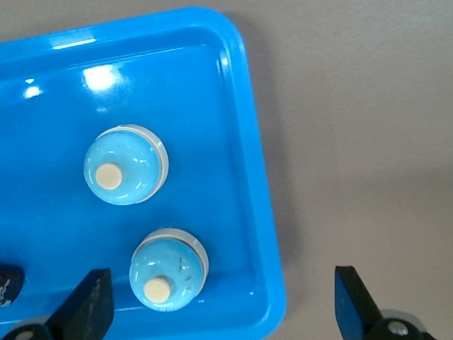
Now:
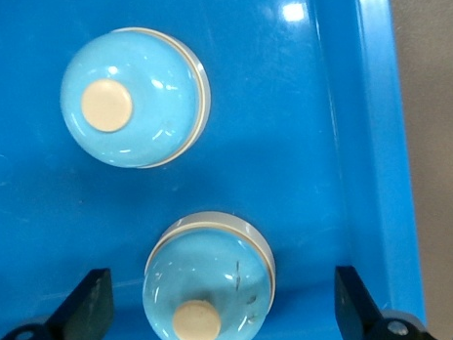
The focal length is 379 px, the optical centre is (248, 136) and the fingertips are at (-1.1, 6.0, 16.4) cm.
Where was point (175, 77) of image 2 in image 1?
[145, 155]
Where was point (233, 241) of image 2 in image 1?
[178, 245]
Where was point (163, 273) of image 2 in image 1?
[140, 263]
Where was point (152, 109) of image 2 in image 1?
[133, 174]
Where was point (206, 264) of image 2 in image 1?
[163, 259]
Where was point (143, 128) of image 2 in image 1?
[128, 185]
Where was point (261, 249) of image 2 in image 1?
[195, 249]
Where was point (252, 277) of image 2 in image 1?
[188, 266]
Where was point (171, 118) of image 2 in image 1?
[144, 177]
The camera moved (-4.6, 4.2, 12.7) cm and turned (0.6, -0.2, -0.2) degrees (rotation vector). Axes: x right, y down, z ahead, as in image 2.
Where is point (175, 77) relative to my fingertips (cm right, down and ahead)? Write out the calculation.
In image 1: (145, 155)
Lens distortion: small
Corrected for the turn = (145, 155) rotated by (-0.6, 0.2, 0.2) degrees = (146, 159)
Shift in y = 159 - 77 = 82 px
Pixels from centre = 159 - 136 = 23 px
Depth = (focal length * move down - pixels from centre * move ahead) / shift = (379 * 4.2 - 23 * 12.7) / 82 = (1591.8 - 292.1) / 82 = 1299.7 / 82 = 15.9 cm
Right of the camera = (x - centre x) * depth / focal length = (175 - 248) * 15.9 / 379 = -3.1 cm
Down from the camera = (y - centre y) * depth / focal length = (77 - 136) * 15.9 / 379 = -2.5 cm
From the fingertips = (right, down, depth) - fingertips = (-3.1, -2.5, 15.9) - (-1.1, 6.0, 16.4) = (-2.0, -8.5, -0.5) cm
If I closed now, would that point be between the fingertips? no
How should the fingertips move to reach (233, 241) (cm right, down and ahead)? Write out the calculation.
In image 1: (178, 245)
Lens distortion: small
Corrected for the turn = (178, 245) rotated by (-0.6, 0.2, 0.2) degrees = (179, 249)
Shift in x = 179 - 233 = -54 px
Pixels from centre = 179 - 248 = -69 px
Depth = (focal length * move right - pixels from centre * move ahead) / shift = (379 * (-4.6) - (-69) * 12.7) / (-54) = (-1743.4 - (-876.3)) / (-54) = -867.1 / (-54) = 16.1 cm
Right of the camera = (x - centre x) * depth / focal length = (233 - 248) * 16.1 / 379 = -0.6 cm
Down from the camera = (y - centre y) * depth / focal length = (241 - 136) * 16.1 / 379 = 4.5 cm
From the fingertips = (right, down, depth) - fingertips = (-0.6, 4.5, 16.1) - (-1.1, 6.0, 16.4) = (0.5, -1.5, -0.3) cm
If I closed now, would that point be between the fingertips? maybe
